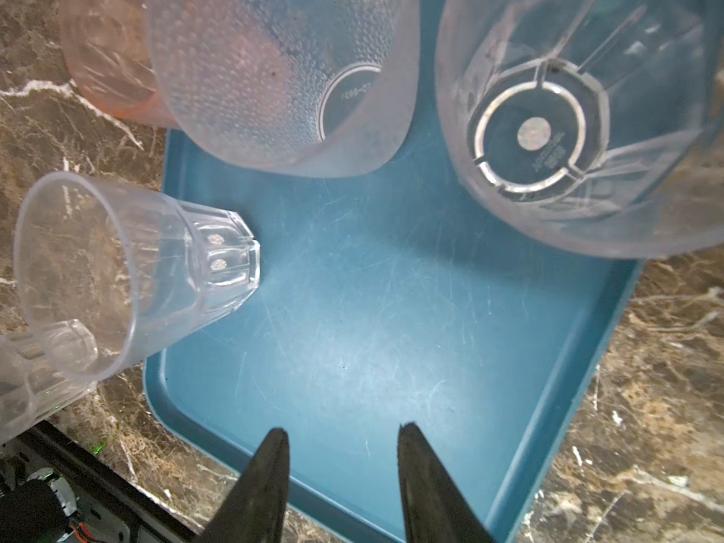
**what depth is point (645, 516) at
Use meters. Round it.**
0.17

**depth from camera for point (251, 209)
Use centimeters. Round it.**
20

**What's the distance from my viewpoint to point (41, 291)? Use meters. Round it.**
0.14

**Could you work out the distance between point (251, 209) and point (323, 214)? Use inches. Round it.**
2

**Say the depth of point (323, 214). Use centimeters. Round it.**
18

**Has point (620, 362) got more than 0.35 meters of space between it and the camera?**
no

